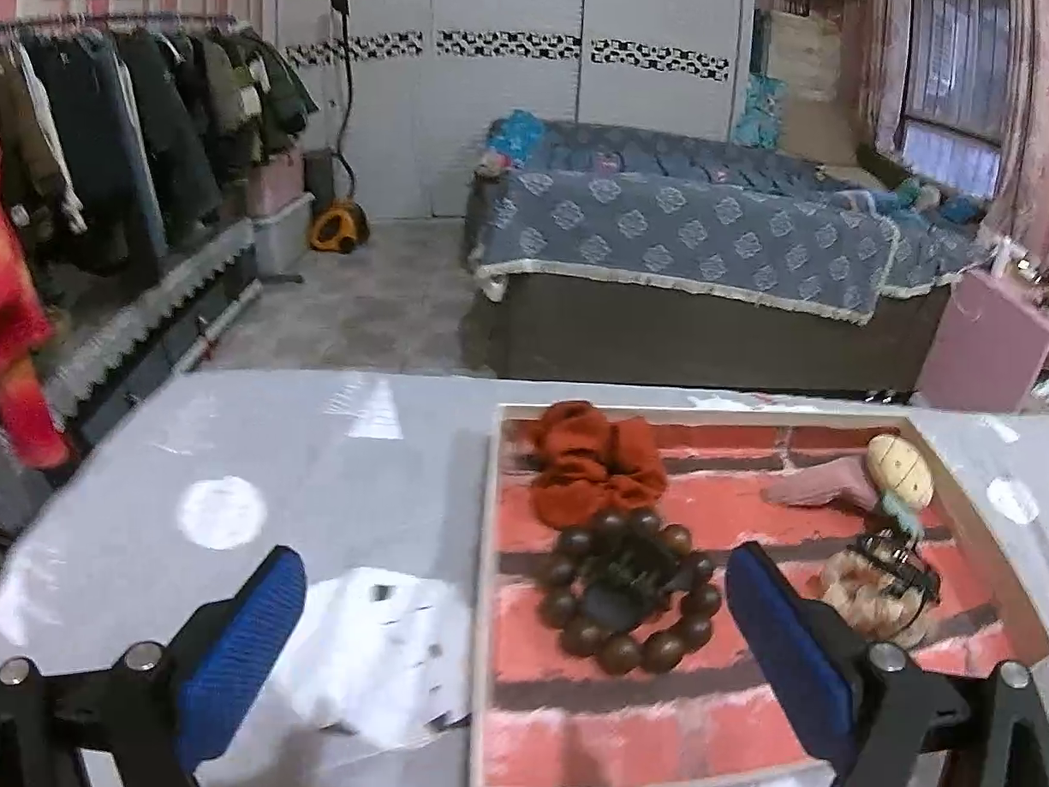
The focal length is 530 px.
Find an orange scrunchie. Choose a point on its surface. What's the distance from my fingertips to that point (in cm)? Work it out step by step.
Where the fingertips would meet: pixel (512, 530), depth ≈ 13.1 cm
Orange scrunchie: pixel (599, 463), depth ≈ 30.5 cm
Forward = object depth − fingertip depth = 30.5 − 13.1 = 17.4 cm
Right of the fingertips ≈ 5.1 cm
Down from the fingertips ≈ 0.6 cm
Total distance = √(forward² + right² + down²) = √(17.4² + 5.1² + 0.6²) = 18.1 cm
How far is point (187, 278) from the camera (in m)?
1.716
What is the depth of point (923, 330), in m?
1.545
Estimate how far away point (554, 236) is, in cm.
140.0
